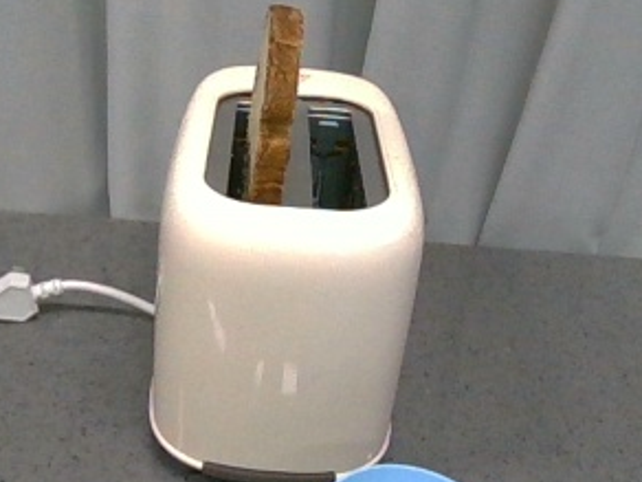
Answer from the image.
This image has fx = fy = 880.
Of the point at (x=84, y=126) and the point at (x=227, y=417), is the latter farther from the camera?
no
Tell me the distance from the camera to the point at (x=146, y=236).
Looking through the camera, the point at (x=146, y=236) is about 69.9 centimeters away.
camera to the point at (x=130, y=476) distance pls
The point at (x=130, y=476) is at a depth of 46.9 centimeters.
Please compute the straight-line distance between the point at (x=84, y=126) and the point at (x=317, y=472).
Measured in 3D, the distance from the point at (x=84, y=126) to the point at (x=317, y=472) is 36.9 centimeters.
